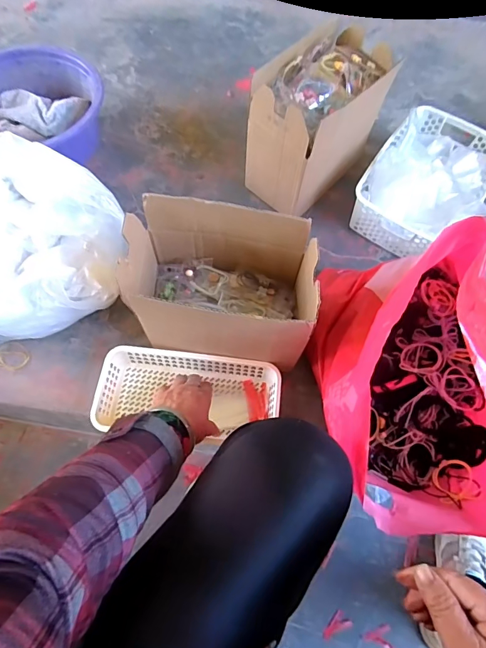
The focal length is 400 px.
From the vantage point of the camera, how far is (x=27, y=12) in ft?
3.382

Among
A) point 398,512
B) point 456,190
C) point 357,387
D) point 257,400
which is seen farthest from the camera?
point 456,190

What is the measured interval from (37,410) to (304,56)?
726 mm

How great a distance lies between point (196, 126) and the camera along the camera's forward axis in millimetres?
877

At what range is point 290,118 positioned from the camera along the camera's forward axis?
60.6 cm

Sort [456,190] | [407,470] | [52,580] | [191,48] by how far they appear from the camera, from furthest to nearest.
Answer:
[191,48] → [456,190] → [407,470] → [52,580]

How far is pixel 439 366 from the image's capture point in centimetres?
54.6

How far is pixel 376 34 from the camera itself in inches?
41.11

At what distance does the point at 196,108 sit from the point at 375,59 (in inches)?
15.57

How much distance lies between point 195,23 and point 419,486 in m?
1.169

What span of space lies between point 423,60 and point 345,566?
118.5 centimetres

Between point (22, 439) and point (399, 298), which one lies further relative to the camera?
point (22, 439)

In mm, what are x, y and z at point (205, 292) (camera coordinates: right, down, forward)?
(-55, -46, 586)

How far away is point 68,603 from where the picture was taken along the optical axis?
0.844 ft

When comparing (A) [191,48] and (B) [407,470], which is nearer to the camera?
(B) [407,470]

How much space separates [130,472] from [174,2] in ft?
4.153

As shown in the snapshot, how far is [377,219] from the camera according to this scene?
70.9cm

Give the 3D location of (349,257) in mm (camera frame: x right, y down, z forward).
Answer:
(199, -125, 750)

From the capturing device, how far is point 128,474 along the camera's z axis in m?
0.379

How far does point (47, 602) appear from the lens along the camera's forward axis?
0.244m

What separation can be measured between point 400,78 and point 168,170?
645mm

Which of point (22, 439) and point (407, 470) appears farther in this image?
point (22, 439)

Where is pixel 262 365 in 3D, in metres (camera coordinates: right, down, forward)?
(0.030, 0.064, 0.618)
